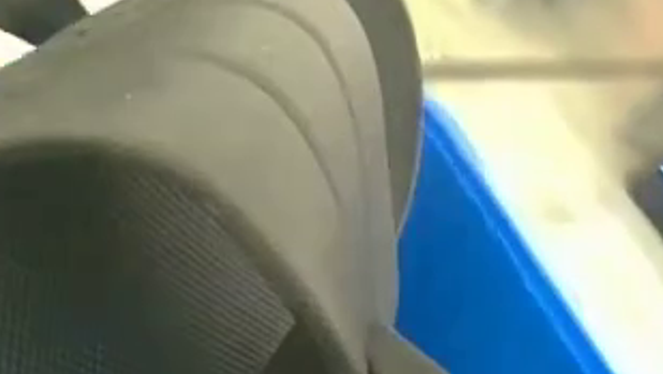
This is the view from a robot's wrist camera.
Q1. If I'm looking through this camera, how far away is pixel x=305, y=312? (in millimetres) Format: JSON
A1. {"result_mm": 84}

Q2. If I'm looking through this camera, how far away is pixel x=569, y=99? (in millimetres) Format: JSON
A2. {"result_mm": 3054}

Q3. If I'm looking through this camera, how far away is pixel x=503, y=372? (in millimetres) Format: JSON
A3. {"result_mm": 447}

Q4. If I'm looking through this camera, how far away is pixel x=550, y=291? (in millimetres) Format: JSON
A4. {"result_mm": 426}

